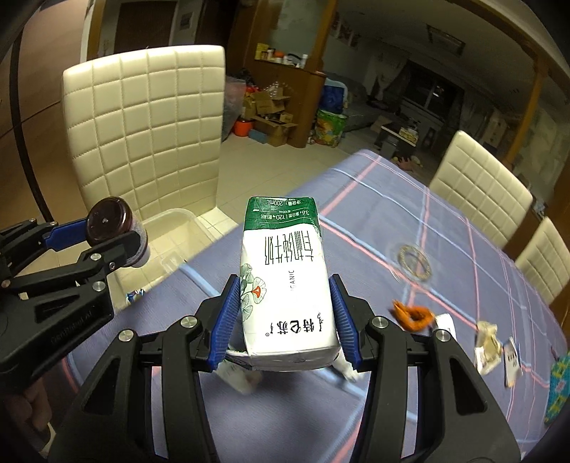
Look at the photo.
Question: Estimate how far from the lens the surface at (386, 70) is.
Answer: Estimated at 407.6 cm.

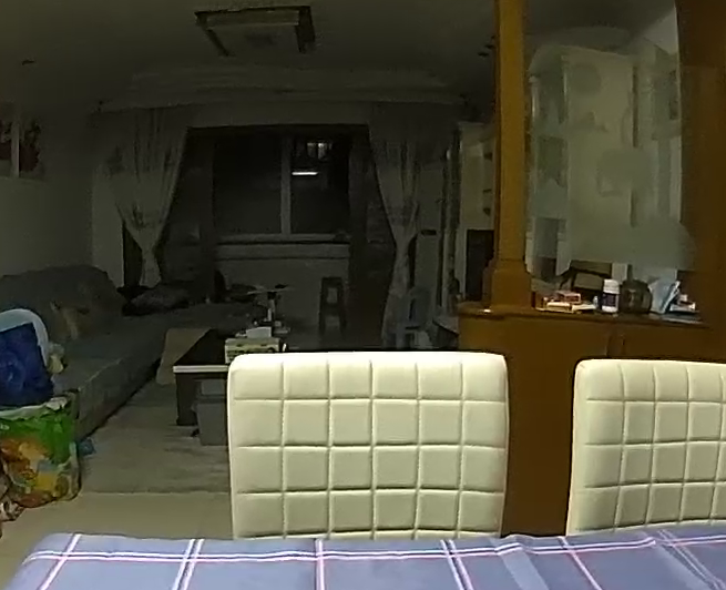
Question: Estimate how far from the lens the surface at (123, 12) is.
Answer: Estimated at 364.5 cm.

